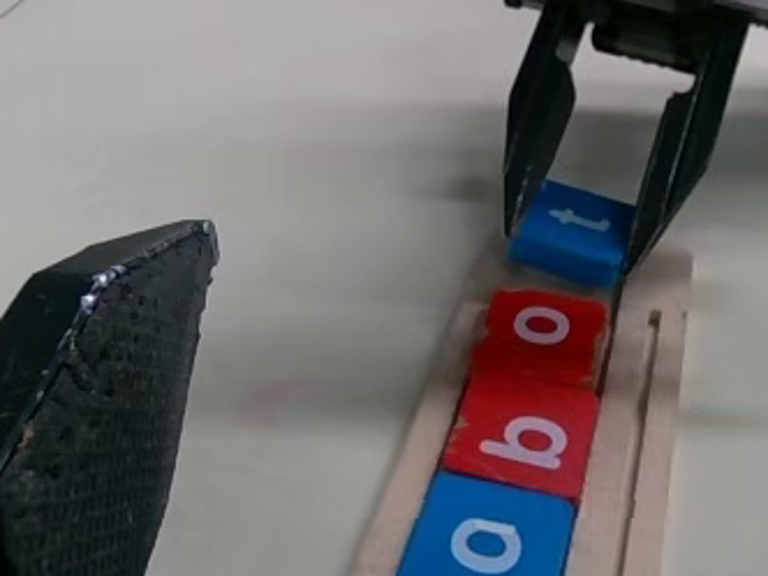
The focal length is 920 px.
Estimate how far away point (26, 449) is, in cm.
6.2
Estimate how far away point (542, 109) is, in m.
0.272
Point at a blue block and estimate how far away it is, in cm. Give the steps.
Position in the image: (486, 544)
Opposite edges: (414, 530), (564, 569)
Size in pixels = √((564 − 414)² + (569 − 530)²) = 155 px
Physical size ≈ 3.2 cm
Distance = focal length × physical size / size in pixels = 920 × 3.2 / 155 = 19.0 cm
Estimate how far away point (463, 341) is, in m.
0.247
